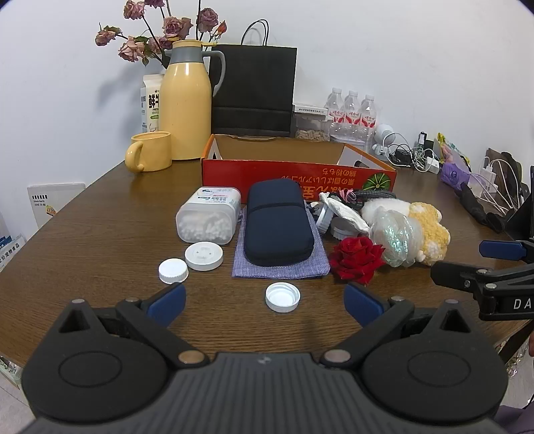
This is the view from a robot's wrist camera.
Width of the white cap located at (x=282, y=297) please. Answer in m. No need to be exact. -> approx. 0.03 m
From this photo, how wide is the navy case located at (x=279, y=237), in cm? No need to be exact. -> approx. 7 cm
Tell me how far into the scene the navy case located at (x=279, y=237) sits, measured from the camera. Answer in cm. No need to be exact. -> approx. 26 cm
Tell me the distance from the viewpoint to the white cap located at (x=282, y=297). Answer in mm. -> approx. 212 mm
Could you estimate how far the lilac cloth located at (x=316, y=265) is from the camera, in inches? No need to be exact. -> approx. 10 in
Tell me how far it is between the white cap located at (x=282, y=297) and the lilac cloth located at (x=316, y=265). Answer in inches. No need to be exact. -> approx. 2 in
